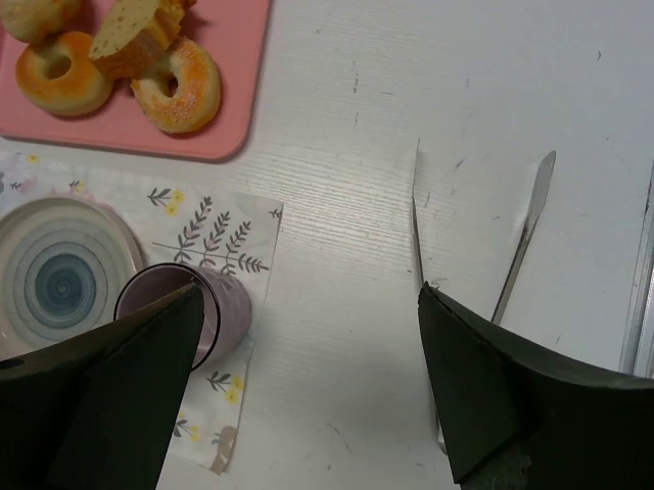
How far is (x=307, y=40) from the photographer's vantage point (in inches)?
15.76

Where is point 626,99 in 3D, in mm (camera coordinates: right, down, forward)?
(272, -138, 359)

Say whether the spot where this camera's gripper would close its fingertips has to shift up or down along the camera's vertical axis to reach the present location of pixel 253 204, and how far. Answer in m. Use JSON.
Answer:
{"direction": "up", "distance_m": 0.062}

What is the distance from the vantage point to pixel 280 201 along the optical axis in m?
0.389

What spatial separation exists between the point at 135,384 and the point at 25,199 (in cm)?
43.4

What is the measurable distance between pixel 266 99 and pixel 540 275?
309 millimetres

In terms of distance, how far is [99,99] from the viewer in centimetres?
40.7

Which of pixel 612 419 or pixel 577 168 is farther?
pixel 577 168

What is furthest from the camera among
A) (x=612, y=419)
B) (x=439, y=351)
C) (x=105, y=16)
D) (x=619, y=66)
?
(x=105, y=16)

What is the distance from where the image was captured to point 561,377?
2.71 inches

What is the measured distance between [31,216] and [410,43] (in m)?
0.424

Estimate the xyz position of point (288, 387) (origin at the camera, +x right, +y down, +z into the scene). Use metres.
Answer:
(-0.036, 0.129, 0.376)

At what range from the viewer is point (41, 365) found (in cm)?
7.4

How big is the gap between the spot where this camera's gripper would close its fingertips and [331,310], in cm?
23.1

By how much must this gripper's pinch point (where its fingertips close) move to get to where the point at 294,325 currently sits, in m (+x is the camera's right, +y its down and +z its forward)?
(-0.025, 0.054, 0.231)

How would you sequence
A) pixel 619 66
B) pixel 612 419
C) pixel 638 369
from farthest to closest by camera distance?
pixel 619 66, pixel 638 369, pixel 612 419

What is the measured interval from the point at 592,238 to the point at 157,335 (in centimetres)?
37.5

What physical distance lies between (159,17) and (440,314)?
375 millimetres

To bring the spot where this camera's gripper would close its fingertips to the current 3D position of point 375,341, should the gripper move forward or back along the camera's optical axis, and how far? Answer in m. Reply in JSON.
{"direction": "forward", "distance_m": 0.221}

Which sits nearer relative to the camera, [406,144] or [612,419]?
[612,419]

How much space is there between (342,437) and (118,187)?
336 mm

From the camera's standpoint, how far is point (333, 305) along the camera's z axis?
0.377 m

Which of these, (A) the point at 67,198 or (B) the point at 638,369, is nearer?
(B) the point at 638,369

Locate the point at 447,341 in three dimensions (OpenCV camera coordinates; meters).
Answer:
(0.035, 0.026, 0.115)

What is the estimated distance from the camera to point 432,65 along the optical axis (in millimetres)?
383

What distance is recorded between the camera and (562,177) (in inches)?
14.18

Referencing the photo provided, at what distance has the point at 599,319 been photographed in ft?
1.137
